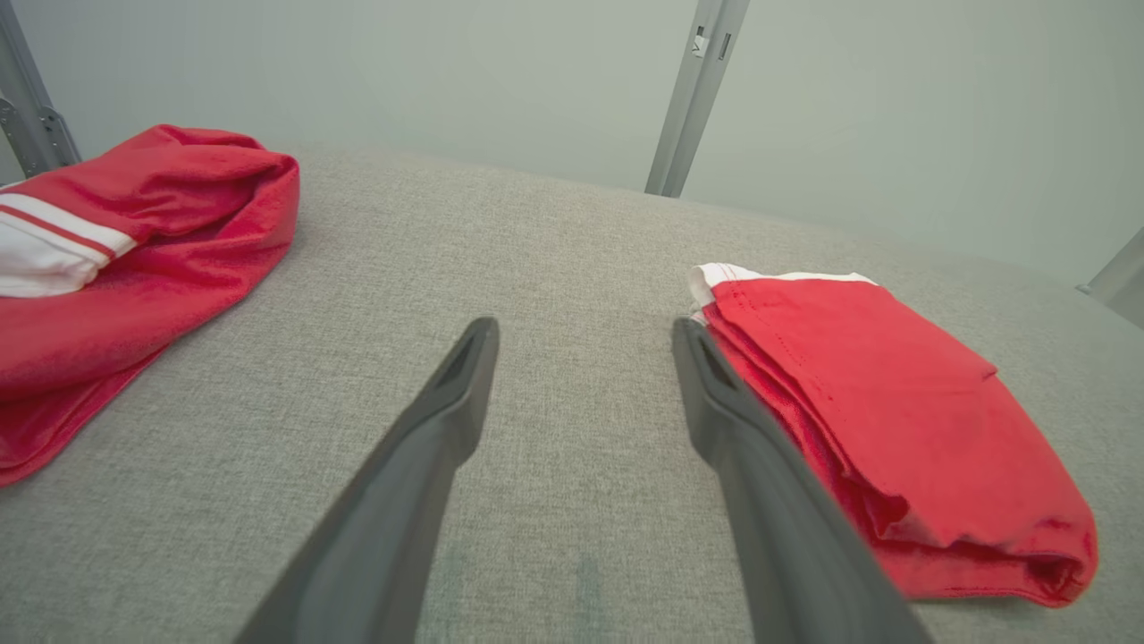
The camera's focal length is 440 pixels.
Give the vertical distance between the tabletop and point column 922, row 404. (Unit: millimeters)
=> Its height is 41 millimetres.
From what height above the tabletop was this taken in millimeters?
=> The camera is at 169 millimetres.
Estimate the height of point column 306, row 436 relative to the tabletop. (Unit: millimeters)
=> It's 0 millimetres up.
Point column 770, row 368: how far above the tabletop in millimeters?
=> It's 41 millimetres up.
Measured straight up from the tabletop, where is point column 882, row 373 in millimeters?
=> It's 42 millimetres up.
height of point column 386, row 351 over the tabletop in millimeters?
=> Its height is 0 millimetres.
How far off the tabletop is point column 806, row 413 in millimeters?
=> It's 42 millimetres up.
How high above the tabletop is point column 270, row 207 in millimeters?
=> It's 31 millimetres up.
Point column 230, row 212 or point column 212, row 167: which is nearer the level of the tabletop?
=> Point column 230, row 212 is lower.
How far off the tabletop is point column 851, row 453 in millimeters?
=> Its height is 47 millimetres.
